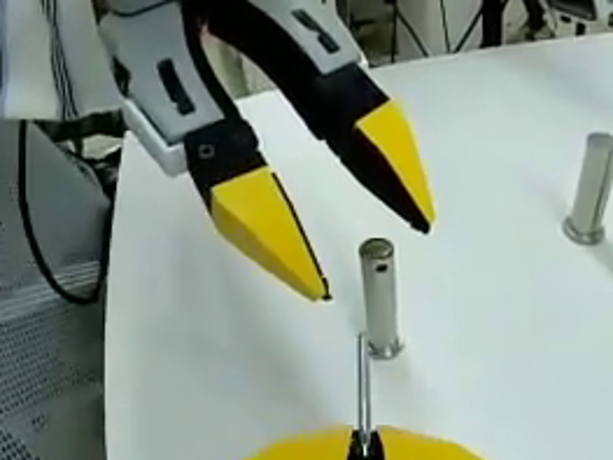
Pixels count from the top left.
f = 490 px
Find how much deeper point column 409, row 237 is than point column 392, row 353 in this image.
Around 6.4 cm, I think.

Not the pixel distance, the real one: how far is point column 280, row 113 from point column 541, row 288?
It's about 28.4 cm.

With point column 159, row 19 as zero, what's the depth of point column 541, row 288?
Point column 541, row 288 is farther by 6.9 cm.

